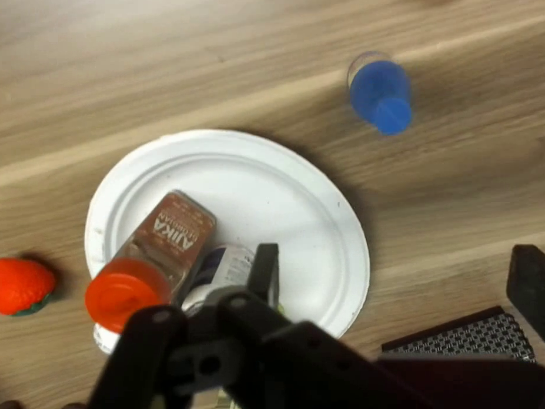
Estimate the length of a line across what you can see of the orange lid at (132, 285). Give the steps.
Real size: about 4.5 cm
Endpoints: (88, 313), (158, 270)
Size in the image = sqrt((158 - 88)^2 + (313 - 270)^2) = 82 px
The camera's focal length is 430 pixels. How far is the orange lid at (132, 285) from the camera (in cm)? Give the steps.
Distance = focal length * real size / size in the image = 430 * 4.5 / 82 = 23.6 cm
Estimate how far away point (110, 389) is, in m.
0.084
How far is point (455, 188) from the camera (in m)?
0.321
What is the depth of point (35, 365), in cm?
40.8
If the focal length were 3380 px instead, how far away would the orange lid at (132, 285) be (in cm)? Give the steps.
Distance = focal length * real size / size in the image = 3380 * 4.5 / 82 = 185.5 cm
